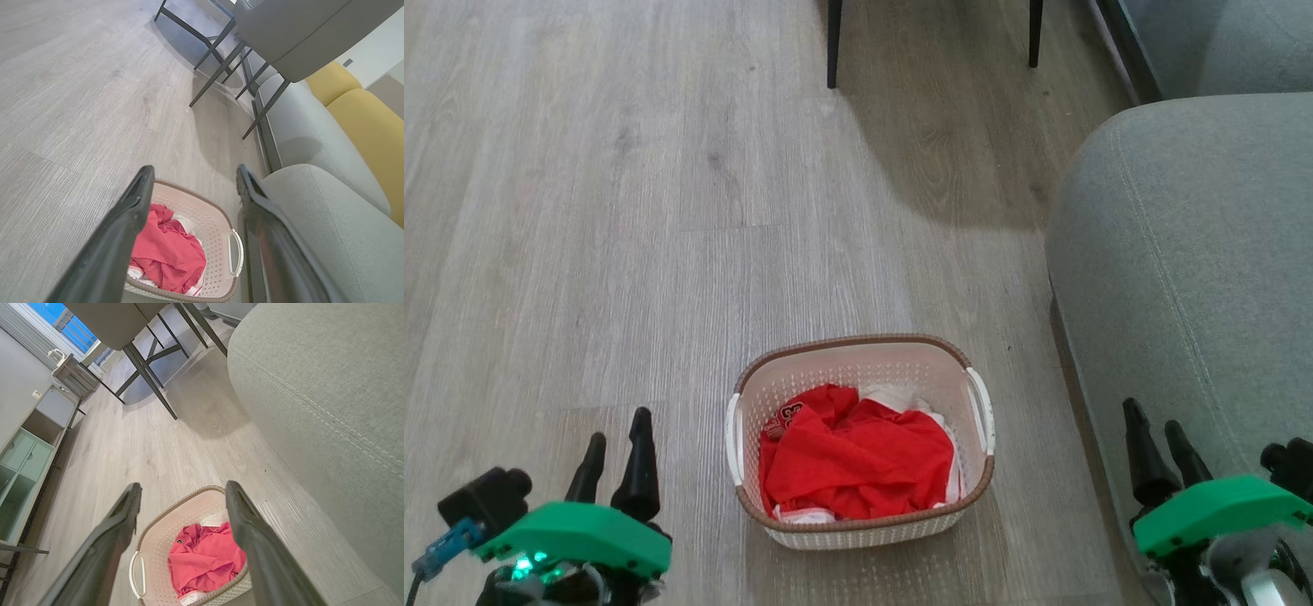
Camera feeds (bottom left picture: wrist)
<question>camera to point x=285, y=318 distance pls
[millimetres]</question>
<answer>Estimated at 328mm.</answer>
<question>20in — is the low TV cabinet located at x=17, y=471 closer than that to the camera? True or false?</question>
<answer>false</answer>
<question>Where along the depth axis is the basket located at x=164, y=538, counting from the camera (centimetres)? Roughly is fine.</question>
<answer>Depth: 57cm.</answer>
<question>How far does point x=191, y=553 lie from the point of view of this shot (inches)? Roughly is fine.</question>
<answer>Looks like 20in.</answer>
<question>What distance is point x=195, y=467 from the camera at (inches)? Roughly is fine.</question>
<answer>Roughly 32in from the viewpoint.</answer>
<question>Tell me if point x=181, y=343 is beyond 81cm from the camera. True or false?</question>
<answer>true</answer>
